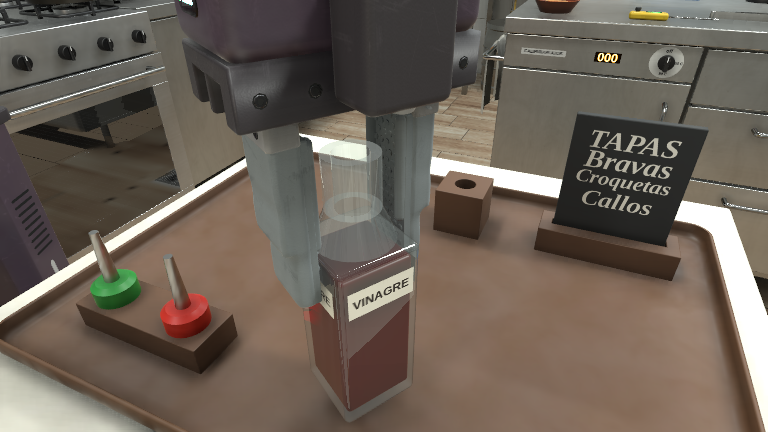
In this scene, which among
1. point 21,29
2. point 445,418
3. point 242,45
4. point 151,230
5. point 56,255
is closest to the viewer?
point 242,45

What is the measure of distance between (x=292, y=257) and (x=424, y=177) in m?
0.066

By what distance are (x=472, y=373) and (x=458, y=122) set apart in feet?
9.637

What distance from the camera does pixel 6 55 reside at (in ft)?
3.958

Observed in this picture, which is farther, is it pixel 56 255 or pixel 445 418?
pixel 56 255

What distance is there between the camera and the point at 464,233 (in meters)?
0.392

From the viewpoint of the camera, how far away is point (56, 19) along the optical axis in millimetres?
1405

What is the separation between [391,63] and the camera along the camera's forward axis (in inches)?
5.01

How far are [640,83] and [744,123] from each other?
291 mm

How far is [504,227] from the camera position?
406 mm

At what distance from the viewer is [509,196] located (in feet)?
1.453

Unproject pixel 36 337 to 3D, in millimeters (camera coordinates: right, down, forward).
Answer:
(-226, 79, 300)

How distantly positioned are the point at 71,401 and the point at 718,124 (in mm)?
1572

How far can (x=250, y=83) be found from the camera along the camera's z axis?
0.130 meters

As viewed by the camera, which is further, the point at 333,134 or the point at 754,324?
the point at 333,134

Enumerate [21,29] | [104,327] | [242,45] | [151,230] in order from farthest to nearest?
[21,29], [151,230], [104,327], [242,45]

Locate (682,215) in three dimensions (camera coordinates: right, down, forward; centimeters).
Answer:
(27.7, 0.0, 42.8)

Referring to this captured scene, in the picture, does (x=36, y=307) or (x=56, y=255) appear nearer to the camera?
(x=36, y=307)

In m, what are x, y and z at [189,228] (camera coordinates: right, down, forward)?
(-0.172, 0.011, 0.408)

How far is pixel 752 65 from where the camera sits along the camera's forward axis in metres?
1.207

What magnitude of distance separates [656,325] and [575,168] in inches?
4.73

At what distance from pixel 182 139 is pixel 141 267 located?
1.574m

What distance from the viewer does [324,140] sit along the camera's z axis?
585 mm
